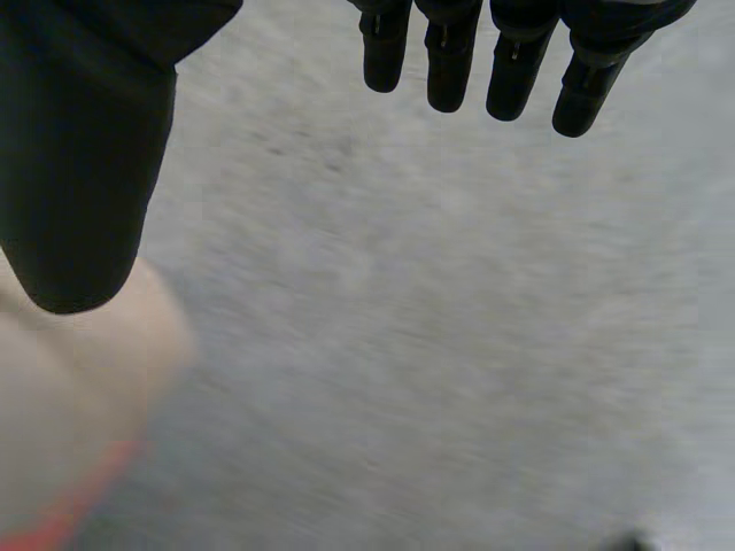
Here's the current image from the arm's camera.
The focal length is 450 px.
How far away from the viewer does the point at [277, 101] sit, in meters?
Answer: I'd estimate 0.533 meters.
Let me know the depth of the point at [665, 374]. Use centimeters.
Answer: Close to 77.0 centimeters.
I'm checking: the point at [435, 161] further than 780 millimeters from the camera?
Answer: No.
